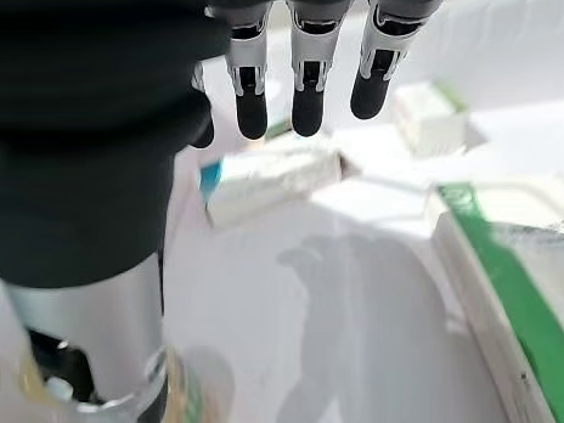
camera to the spot at pixel (224, 95) distance pls
(in mm)
About 344 mm from the camera.
Compute the depth of the spot at pixel (221, 184) in camera coordinates. (in mm)
Looks like 286 mm.
Please report the distance between the lens and the spot at pixel (253, 106). (in mm)
Roughly 152 mm.
